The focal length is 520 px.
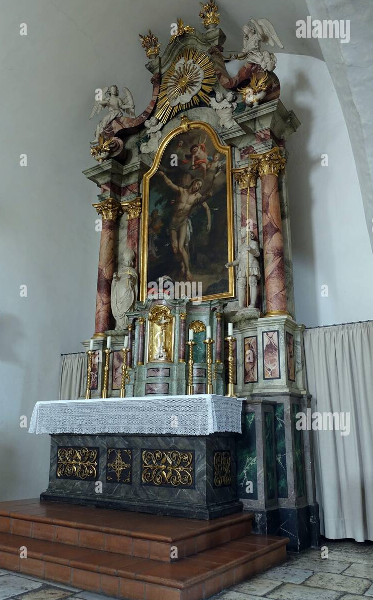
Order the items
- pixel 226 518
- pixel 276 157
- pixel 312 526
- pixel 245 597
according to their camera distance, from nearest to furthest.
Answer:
pixel 245 597, pixel 226 518, pixel 312 526, pixel 276 157

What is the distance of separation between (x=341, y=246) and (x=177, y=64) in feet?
13.3

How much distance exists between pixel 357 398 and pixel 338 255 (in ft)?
7.17

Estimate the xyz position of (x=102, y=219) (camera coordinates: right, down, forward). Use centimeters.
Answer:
(-144, -137, 881)

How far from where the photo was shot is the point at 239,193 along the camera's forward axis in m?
7.61

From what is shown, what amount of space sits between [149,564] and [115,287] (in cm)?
482

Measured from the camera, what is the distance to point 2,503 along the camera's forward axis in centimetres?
572

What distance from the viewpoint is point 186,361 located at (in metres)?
6.59

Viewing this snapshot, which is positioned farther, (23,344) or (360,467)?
(23,344)

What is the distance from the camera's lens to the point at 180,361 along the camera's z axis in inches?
257

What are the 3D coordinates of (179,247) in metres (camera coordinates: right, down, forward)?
(-0.10, -0.80, 7.86)

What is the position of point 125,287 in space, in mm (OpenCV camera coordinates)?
(-946, -192, 7958)

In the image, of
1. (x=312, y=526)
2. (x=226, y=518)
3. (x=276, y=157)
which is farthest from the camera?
(x=276, y=157)

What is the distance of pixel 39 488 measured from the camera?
7.95 metres

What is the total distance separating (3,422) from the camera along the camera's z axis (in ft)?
24.5

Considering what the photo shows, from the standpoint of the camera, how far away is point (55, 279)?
8.85 meters

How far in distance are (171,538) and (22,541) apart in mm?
1575

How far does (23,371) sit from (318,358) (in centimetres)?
445

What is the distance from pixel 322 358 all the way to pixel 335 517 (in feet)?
6.31

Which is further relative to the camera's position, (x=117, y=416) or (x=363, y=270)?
(x=363, y=270)

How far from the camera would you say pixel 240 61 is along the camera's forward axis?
31.0ft

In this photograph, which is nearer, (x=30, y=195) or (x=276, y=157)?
(x=276, y=157)

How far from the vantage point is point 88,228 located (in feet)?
32.1
